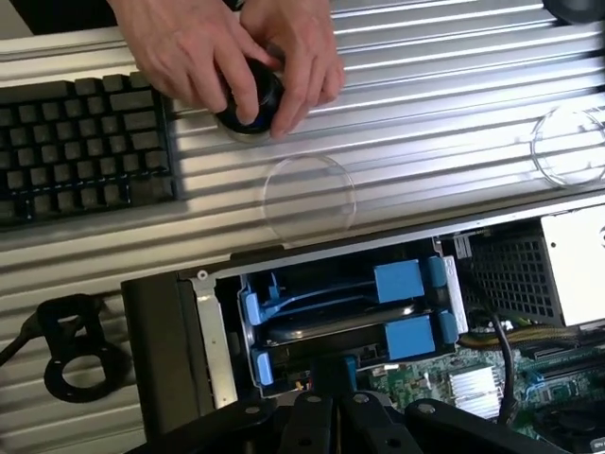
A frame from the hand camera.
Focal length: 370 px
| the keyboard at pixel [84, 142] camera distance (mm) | 329 |
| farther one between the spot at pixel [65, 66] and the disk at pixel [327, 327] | spot at pixel [65, 66] |
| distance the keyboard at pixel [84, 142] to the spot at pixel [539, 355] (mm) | 462 |
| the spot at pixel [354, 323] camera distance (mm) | 212 |
